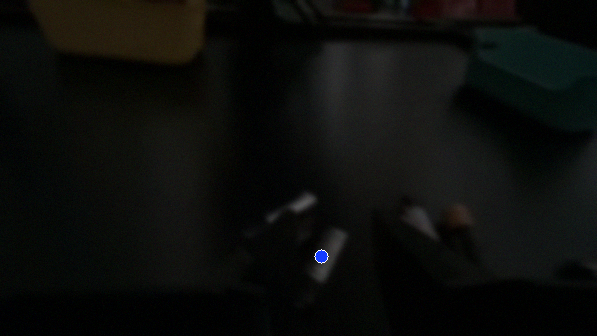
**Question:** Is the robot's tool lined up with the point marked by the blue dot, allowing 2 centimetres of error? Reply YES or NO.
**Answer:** NO.

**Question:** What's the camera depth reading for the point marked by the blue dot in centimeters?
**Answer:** 14.8 centimetres.

